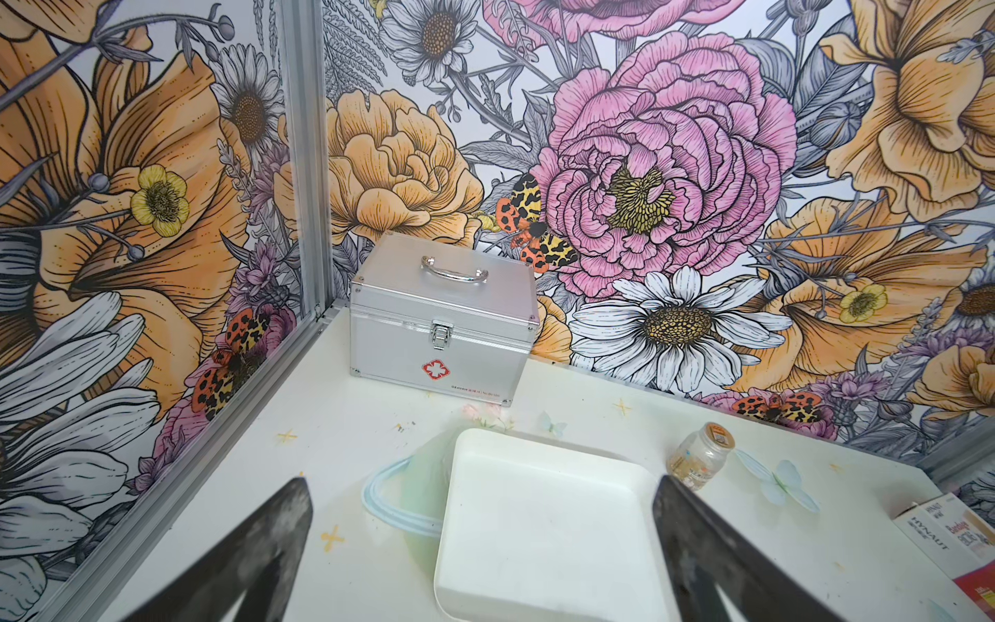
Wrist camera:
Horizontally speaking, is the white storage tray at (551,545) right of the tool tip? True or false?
true
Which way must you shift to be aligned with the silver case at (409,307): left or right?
It's left for the silver case at (409,307).
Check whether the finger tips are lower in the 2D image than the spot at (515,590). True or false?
False.
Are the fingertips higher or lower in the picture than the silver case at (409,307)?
In the picture, the fingertips appear lower than the silver case at (409,307).
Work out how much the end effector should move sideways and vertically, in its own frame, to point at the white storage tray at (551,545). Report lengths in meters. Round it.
The gripper should go 0.07 m right and 0.33 m down.
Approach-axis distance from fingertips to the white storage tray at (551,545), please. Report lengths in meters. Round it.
Close to 0.18 m.
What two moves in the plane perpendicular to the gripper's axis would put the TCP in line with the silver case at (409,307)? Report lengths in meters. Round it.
The in-plane displacement from the gripper axis to the silver case at (409,307) amounts to 0.10 m left and 0.13 m down.
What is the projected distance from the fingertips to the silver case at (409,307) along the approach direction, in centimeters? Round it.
That'd be 34 cm.
